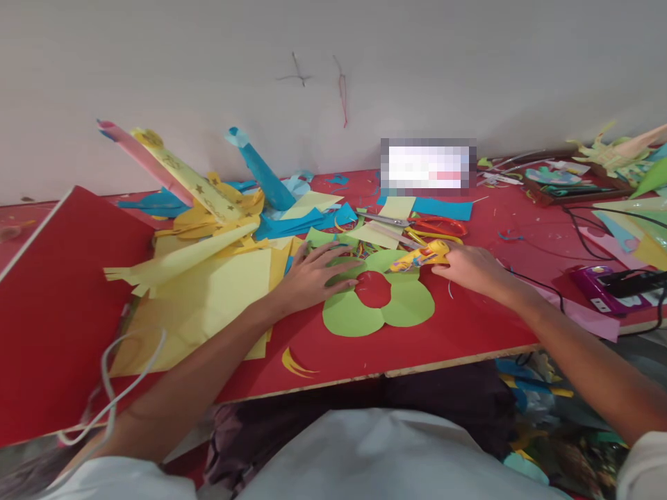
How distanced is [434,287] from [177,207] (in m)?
0.594

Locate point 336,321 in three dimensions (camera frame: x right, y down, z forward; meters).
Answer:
(0.006, 0.149, 0.344)

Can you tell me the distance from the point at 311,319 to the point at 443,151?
53.4 centimetres

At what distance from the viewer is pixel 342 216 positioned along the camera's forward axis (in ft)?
1.550

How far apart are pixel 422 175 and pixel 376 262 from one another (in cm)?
29.5

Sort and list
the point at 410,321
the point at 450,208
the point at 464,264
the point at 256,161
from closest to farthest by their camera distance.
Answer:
the point at 464,264, the point at 410,321, the point at 256,161, the point at 450,208

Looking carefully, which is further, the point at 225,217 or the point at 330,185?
the point at 330,185

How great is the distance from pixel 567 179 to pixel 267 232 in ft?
2.393

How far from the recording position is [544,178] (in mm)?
477

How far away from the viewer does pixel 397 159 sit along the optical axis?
0.467 meters

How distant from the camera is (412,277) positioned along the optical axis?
1.199 ft

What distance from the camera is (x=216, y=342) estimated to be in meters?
0.299

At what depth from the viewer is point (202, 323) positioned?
380 mm

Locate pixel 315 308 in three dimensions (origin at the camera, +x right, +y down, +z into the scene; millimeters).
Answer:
(-28, 126, 364)

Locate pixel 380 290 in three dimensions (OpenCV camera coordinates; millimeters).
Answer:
(80, 89, 362)

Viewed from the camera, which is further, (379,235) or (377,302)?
(379,235)

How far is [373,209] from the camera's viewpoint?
48.3cm

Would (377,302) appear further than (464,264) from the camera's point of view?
Yes

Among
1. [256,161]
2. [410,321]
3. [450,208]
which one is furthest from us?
[450,208]

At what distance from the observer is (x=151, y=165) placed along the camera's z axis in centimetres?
41.7

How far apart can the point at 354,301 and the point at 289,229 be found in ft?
0.779

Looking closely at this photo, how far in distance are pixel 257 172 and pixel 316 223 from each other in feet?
0.520

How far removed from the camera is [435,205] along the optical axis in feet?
1.535
